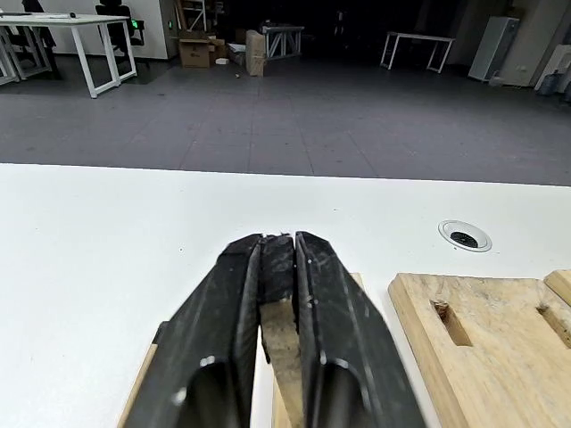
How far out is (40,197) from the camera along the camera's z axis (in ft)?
1.026

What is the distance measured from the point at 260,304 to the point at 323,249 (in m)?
0.024

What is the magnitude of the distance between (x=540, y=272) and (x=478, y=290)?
125 mm

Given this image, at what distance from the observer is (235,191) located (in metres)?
0.355

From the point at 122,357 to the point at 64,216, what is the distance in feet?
0.632

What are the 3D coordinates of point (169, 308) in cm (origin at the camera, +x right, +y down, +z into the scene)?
(-9.5, 6.6, 22.0)

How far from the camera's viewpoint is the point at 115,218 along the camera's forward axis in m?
0.298

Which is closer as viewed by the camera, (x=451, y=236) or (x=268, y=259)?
(x=268, y=259)

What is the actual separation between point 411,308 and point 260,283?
17.8 cm

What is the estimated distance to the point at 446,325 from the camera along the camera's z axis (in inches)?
8.36

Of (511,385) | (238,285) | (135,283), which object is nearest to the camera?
(238,285)

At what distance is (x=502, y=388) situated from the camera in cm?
16.8

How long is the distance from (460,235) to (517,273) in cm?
6.5

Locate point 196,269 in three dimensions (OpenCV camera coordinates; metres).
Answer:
(-0.083, 0.039, 0.252)

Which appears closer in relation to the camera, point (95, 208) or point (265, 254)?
point (265, 254)

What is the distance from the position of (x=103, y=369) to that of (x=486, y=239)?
1.297 ft

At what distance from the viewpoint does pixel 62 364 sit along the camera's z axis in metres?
0.182

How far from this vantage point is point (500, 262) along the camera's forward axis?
294 millimetres

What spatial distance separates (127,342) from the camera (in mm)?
197

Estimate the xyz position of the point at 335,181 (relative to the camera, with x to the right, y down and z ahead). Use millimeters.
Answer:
(73, -68, 397)

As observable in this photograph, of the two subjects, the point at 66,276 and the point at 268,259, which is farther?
the point at 66,276

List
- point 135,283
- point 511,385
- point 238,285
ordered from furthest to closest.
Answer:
1. point 135,283
2. point 511,385
3. point 238,285

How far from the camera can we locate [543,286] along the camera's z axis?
0.769ft
